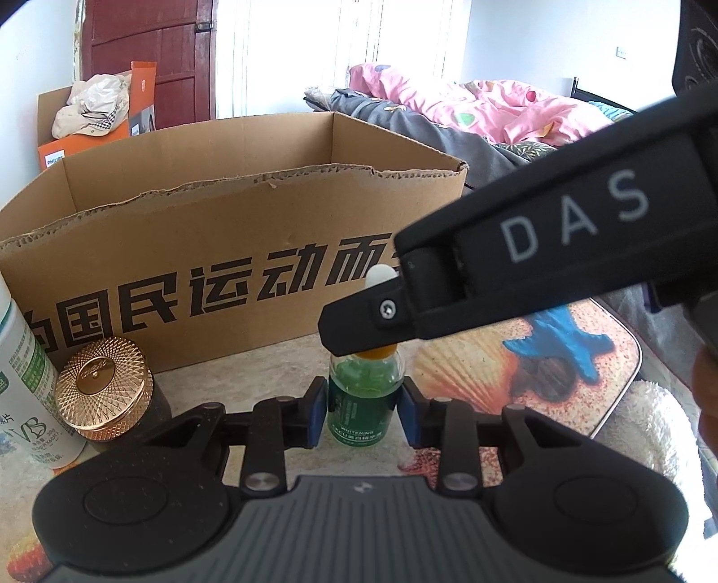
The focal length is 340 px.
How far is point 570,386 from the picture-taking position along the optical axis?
0.207 m

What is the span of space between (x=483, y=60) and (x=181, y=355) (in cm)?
335.0

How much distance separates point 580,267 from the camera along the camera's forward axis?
1.42 inches

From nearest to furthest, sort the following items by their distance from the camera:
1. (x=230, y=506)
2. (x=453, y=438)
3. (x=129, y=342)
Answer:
(x=230, y=506), (x=453, y=438), (x=129, y=342)

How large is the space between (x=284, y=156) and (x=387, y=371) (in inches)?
11.89

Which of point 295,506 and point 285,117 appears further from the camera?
point 285,117

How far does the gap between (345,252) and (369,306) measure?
0.104 metres

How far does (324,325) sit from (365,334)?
0.058 feet

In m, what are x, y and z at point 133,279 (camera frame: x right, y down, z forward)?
(-0.112, -0.013, 0.137)

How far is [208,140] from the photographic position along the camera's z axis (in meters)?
0.290

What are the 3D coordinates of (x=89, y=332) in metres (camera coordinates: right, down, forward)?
(-0.150, 0.014, 0.139)

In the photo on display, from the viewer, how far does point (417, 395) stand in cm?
12.2

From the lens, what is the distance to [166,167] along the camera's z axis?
0.284 metres

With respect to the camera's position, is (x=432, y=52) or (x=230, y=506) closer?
(x=230, y=506)

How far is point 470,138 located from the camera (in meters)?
0.546

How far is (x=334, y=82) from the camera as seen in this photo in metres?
1.791

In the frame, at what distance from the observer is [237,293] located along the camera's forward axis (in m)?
0.174

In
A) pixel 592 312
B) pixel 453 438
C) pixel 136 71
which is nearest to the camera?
pixel 453 438

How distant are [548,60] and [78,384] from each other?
3.082 metres

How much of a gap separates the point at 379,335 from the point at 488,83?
4.819 ft

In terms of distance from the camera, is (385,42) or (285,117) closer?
(285,117)

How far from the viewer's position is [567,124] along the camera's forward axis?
0.500 meters

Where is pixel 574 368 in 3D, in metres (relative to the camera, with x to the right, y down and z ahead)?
(0.167, 0.048, 0.221)
